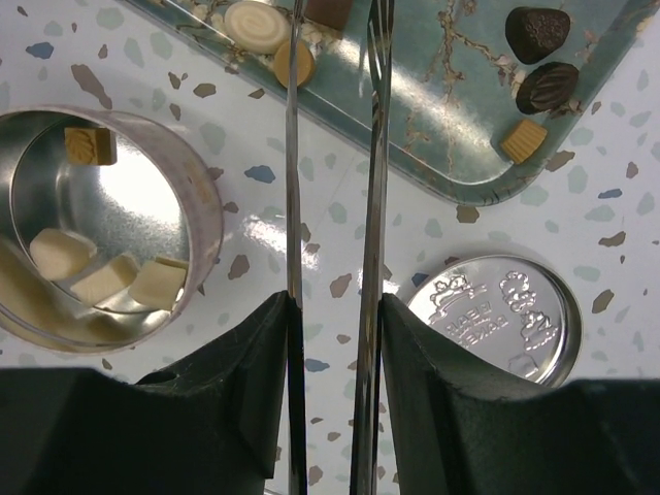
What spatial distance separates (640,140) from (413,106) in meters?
0.156

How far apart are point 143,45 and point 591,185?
0.302 metres

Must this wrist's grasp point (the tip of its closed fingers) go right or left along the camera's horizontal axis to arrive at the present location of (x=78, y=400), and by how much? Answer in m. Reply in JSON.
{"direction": "left", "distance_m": 0.020}

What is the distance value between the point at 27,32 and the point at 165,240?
0.473 ft

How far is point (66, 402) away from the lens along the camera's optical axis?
32 mm

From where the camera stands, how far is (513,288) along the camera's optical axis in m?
0.292

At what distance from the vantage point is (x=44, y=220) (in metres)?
0.260

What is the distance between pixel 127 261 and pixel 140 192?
0.047m

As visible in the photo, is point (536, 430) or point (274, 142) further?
point (274, 142)

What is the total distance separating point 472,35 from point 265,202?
0.538ft

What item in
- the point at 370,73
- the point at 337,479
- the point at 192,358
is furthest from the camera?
the point at 337,479

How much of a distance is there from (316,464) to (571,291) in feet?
0.781

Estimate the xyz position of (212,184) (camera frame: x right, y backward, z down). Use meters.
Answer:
(-0.081, -0.263, -0.045)

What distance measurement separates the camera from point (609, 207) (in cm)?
27.9

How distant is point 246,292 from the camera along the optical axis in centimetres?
28.8

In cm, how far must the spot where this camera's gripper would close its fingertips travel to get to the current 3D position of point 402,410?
5.7

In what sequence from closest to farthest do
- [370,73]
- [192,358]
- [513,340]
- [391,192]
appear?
[192,358], [370,73], [391,192], [513,340]

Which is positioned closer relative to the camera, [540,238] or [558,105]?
[558,105]

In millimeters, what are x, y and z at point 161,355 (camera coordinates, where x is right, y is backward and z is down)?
(-131, -300, 75)

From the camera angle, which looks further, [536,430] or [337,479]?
[337,479]

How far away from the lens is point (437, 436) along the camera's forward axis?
65mm

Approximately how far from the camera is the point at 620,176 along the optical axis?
273mm

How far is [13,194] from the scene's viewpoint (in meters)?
0.248

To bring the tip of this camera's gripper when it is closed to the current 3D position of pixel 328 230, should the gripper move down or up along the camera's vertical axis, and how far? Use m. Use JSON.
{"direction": "up", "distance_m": 0.034}

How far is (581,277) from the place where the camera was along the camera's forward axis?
0.293 meters

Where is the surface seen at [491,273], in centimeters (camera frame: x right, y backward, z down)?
(10.9, -28.8, 1.4)

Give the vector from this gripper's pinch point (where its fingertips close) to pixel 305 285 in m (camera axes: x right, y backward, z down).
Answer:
(-0.021, -0.138, 0.004)
